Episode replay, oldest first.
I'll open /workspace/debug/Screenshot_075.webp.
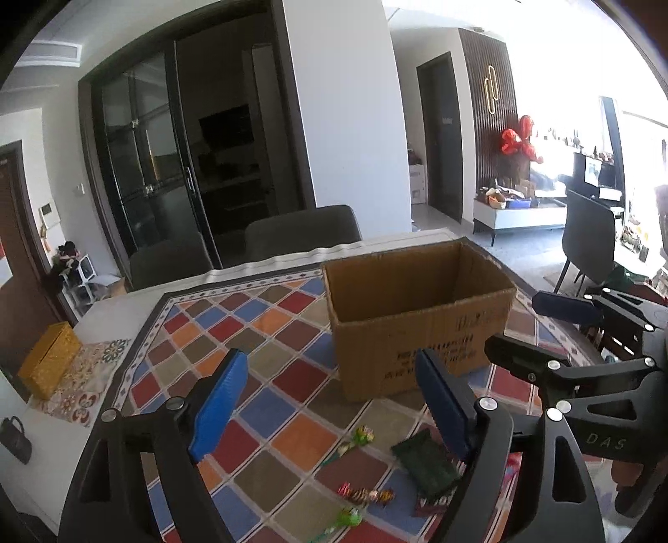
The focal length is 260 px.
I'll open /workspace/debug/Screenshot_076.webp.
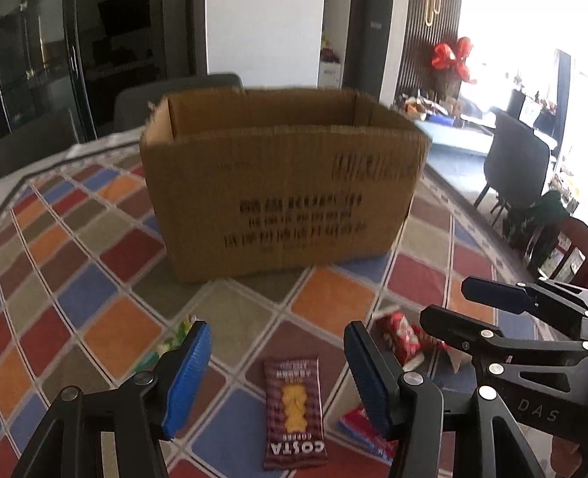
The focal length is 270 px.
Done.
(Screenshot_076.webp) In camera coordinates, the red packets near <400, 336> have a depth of 20.4 centimeters.
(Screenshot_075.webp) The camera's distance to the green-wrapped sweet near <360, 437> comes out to 26.4 centimeters.
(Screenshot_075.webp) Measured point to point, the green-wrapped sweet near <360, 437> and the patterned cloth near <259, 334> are 29.5 centimeters apart.
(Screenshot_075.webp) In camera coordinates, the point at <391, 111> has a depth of 121.8 centimeters.
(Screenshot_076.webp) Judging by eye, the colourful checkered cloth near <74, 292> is 22.6 centimeters from the camera.
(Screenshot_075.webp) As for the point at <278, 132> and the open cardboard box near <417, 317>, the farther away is the point at <278, 132>.
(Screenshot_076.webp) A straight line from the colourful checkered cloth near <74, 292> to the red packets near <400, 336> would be 33.8 centimeters long.
